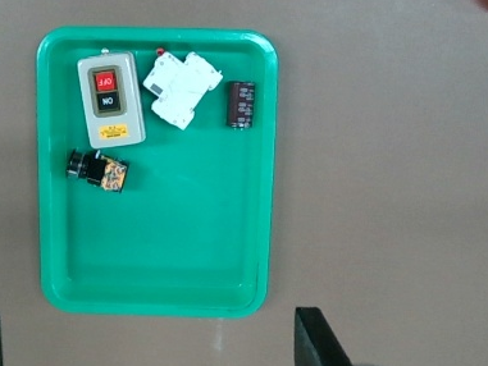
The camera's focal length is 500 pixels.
Q1. tool tip to the green tray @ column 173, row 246, distance please
(in mm) Number only.
A1. 442

